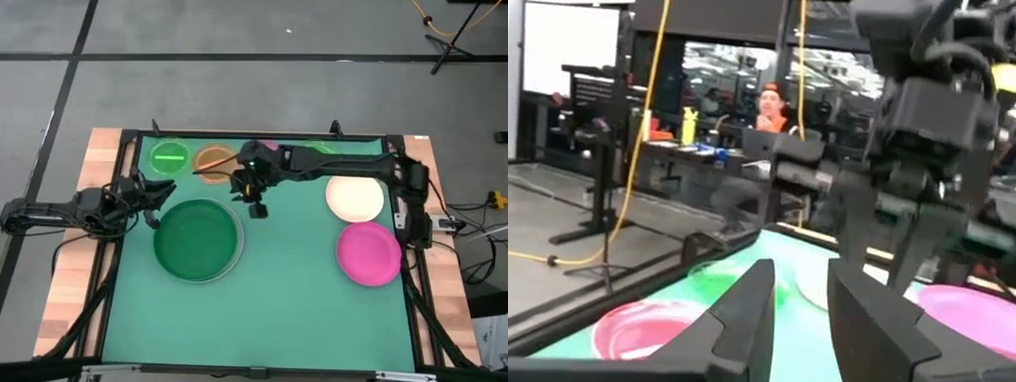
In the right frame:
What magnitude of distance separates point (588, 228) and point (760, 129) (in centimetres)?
151.4

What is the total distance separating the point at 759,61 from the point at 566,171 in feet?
8.470

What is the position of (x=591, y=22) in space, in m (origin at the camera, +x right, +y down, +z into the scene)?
(-1.575, -1.549, 3.872)

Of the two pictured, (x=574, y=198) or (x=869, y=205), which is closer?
(x=869, y=205)

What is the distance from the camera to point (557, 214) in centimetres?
337.1

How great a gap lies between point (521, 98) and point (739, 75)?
7.947 feet

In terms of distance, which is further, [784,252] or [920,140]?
[784,252]

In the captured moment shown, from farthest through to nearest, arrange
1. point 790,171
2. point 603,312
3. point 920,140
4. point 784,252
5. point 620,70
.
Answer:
point 620,70
point 784,252
point 603,312
point 790,171
point 920,140

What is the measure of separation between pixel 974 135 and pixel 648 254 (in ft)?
9.281

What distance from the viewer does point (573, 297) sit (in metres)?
2.171

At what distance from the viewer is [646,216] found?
11.959ft

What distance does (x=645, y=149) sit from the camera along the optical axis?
94.84 inches

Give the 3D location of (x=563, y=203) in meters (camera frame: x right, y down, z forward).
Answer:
(-1.749, 0.115, 3.652)

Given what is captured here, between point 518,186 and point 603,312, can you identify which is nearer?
point 603,312

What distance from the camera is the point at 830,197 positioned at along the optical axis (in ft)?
0.943

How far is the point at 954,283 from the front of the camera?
699mm

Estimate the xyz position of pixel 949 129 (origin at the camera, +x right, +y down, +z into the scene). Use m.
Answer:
(0.108, -0.035, 0.241)

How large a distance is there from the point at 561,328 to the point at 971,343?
17.47 inches

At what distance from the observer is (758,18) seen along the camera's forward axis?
354.8 cm

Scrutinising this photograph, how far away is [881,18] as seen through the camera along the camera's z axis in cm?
26.4

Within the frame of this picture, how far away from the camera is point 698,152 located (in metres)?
2.400

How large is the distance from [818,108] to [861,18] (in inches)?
136.66

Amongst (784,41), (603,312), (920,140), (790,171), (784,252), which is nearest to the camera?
(920,140)
